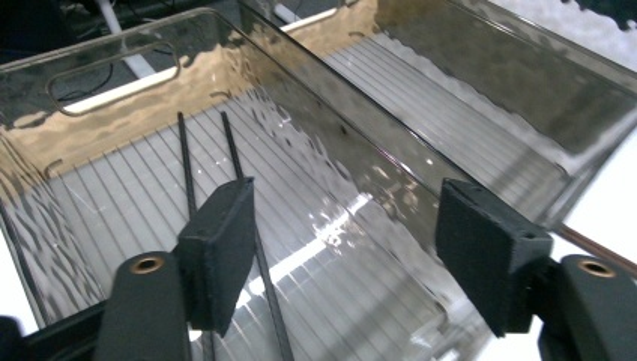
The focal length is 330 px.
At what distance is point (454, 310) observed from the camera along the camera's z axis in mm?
198

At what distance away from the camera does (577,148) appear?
26.4cm

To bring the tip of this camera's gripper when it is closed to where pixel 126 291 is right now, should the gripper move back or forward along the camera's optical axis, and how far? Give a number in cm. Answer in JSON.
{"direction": "back", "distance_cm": 5.4}

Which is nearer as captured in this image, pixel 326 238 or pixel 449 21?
pixel 326 238

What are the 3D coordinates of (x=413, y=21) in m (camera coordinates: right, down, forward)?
(0.094, -0.153, 0.313)

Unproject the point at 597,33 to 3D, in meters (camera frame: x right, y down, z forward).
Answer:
(0.297, -0.155, 0.342)

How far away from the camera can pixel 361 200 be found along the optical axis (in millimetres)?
212

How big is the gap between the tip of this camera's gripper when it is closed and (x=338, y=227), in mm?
113

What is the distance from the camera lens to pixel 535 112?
0.276 metres

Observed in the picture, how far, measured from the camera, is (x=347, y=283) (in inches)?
7.90

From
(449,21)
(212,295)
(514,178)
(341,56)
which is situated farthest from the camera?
(341,56)

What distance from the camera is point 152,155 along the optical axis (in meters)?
0.245

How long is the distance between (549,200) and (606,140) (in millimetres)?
55

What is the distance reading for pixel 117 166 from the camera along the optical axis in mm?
237

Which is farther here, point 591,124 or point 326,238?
point 591,124

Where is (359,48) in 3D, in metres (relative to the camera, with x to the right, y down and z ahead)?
(0.046, -0.140, 0.349)

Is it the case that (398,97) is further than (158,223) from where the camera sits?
Yes

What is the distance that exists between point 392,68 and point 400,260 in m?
0.207

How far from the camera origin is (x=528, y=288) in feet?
0.227

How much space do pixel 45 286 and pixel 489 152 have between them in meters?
0.301

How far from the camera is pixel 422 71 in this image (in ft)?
1.084

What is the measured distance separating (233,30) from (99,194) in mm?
147

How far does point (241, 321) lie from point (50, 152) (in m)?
0.179

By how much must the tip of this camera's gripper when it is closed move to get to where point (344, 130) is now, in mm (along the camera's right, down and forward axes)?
(5, -35, 72)

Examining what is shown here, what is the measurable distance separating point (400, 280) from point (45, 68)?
0.254 metres

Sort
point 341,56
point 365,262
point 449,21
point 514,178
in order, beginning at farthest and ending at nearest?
point 341,56 > point 449,21 > point 514,178 > point 365,262

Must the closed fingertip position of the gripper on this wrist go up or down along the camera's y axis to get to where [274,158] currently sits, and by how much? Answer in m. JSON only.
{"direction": "up", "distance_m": 0.023}
